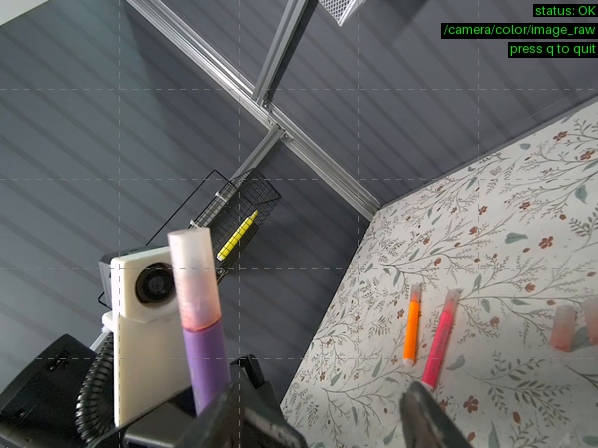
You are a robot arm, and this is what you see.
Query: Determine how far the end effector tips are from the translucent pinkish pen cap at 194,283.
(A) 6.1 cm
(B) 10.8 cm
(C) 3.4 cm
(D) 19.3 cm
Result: A
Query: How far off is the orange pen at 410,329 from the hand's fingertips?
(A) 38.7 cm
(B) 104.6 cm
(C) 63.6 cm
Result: A
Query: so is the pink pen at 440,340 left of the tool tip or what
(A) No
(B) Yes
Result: A
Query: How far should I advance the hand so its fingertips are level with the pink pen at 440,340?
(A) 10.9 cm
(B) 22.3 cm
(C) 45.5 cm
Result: B
